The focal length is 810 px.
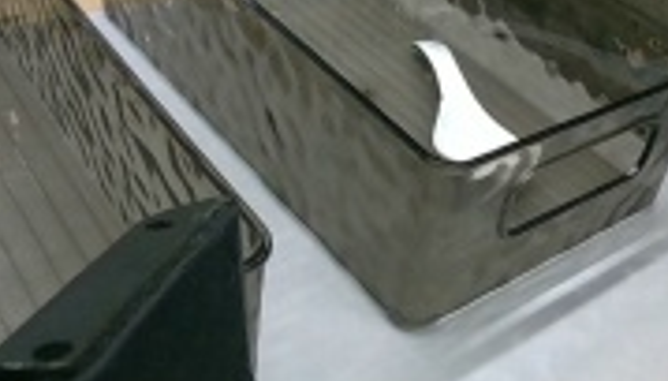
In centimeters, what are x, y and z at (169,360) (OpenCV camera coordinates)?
(-1.5, 1.6, 7.9)

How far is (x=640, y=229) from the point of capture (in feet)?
1.108

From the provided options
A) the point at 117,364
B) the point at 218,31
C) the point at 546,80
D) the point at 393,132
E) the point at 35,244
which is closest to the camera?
the point at 117,364

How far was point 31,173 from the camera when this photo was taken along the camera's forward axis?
0.329 m

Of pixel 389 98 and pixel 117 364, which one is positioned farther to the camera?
pixel 389 98

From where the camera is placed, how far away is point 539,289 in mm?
305

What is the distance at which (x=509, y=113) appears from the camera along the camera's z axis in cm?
38.8

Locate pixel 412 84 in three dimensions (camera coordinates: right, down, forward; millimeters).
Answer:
(41, -54, 407)

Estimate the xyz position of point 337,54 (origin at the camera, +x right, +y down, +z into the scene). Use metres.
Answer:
(0.004, -0.070, 0.423)

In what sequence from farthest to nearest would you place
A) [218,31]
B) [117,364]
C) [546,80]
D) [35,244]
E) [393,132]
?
1. [546,80]
2. [218,31]
3. [35,244]
4. [393,132]
5. [117,364]

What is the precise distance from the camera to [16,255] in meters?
0.296

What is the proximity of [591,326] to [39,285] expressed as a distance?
7.57 inches

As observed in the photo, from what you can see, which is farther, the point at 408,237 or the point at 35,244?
the point at 35,244

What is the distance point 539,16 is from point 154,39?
17.9 cm

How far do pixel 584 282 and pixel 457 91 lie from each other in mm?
115

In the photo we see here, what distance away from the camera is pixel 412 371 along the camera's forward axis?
0.272 meters

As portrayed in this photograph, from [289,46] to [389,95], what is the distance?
12.0 centimetres

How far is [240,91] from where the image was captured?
1.086 ft

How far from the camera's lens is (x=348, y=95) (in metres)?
0.263

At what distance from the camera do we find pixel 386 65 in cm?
41.8

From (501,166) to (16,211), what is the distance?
177mm

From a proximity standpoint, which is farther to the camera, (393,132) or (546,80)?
(546,80)

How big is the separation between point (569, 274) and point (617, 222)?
0.042m
